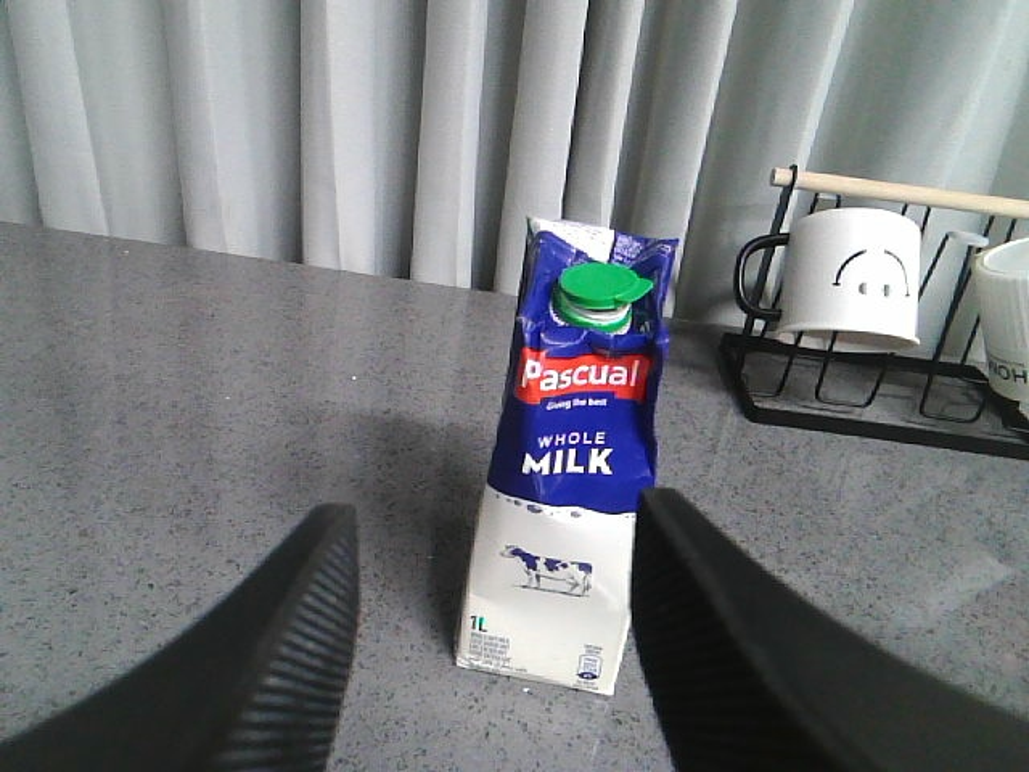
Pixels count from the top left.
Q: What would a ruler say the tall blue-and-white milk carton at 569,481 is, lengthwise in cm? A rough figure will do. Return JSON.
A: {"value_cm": 20}
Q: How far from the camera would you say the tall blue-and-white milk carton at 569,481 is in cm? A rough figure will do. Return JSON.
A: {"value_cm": 31}
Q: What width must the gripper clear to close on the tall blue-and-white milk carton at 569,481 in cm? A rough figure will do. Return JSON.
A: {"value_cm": 6}
